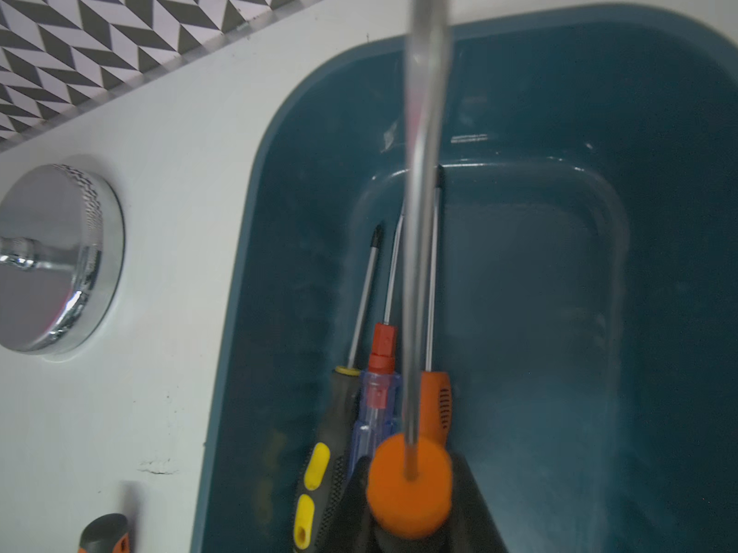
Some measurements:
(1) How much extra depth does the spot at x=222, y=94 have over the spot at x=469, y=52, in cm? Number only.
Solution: 15.1
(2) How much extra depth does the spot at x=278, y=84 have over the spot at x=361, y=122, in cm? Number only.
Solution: 9.8
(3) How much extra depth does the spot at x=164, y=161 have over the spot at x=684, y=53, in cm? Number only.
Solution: 18.4
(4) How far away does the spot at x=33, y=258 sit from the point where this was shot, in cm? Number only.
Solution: 25.7
